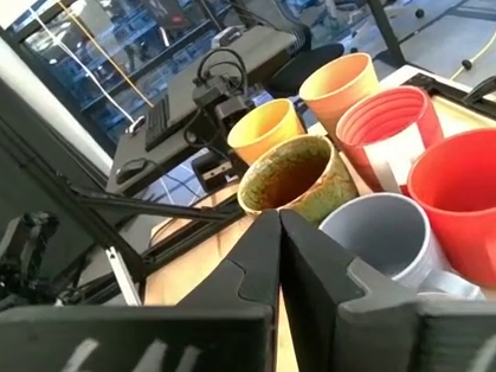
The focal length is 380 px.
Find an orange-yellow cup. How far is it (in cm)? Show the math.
Location: (345, 89)
Endpoints: (314, 112), (373, 67)
Size in pixels = √((373 - 314)² + (112 - 67)²) = 74 px
Real size ≈ 7.5 cm
Distance from the camera = focal length × real size / size in pixels = 380 × 7.5 / 74 = 38.5 cm
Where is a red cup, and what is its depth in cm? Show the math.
Location: (381, 148)
Endpoints: (357, 170), (429, 98)
Size in pixels = √((429 - 357)² + (170 - 98)²) = 102 px
Real size ≈ 8.7 cm
Distance from the camera = focal length × real size / size in pixels = 380 × 8.7 / 102 = 32.4 cm
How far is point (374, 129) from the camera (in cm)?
38.0
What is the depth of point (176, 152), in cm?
121.7
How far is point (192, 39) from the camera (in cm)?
358.2
